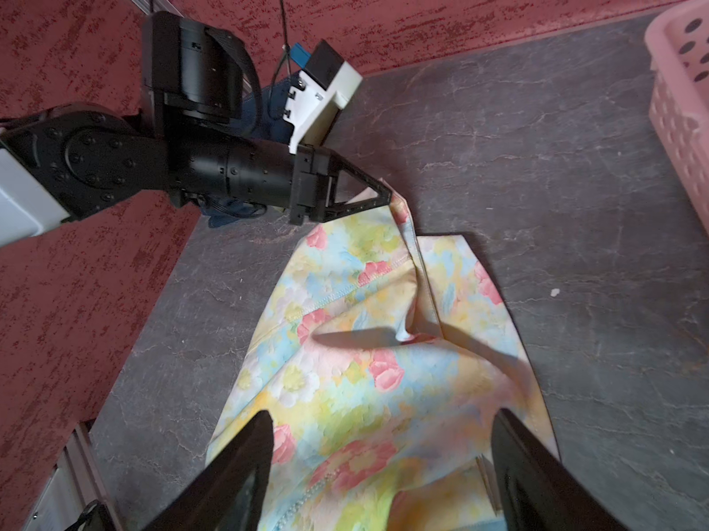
Camera distance of the surface at [240, 385], in centimeters? No need to be exact. Leave out the unit.

35

Compare the depth of the surface at [684, 229] and the surface at [422, 210]. Which is farther?

surface at [422, 210]

Judging from the image, how far is the surface at [643, 286] from the surface at [684, 229], in centimeters? No need to be exact. Leave out the unit.

5

Which of these two is further from the camera: the surface at [359, 306], the surface at [643, 286]?

surface at [359, 306]

Can you tell how far the surface at [402, 408] is from the camera, in centimeters? No need to be exact. Leave out the unit.

23

Estimate the distance from the camera to the surface at [352, 387]. Give it in centimeters. No need to be exact. Leave out the unit.

25

Please estimate how far the surface at [352, 387] lies from the surface at [422, 210]. Give it in centimeters. No need to be exact. Leave out the unit.

20

